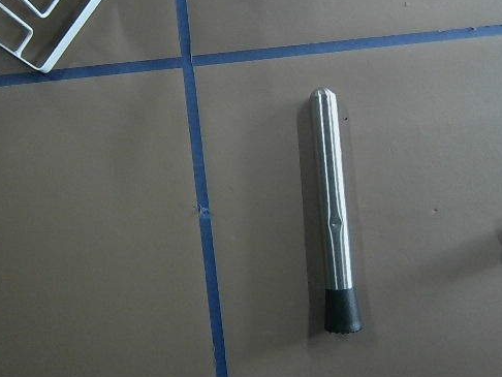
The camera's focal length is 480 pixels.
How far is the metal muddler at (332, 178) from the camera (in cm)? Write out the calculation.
Actual size ~ 20.5 cm
Endpoints: (327, 89), (343, 333)
Size in the image = sqrt((343 - 327)**2 + (333 - 89)**2) = 245 px
Distance = focal length * actual size / size in the image = 480 * 20.5 / 245 = 40.2 cm
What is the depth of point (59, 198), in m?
0.414
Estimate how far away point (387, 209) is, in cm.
43.2
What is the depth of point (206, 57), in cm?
43.1
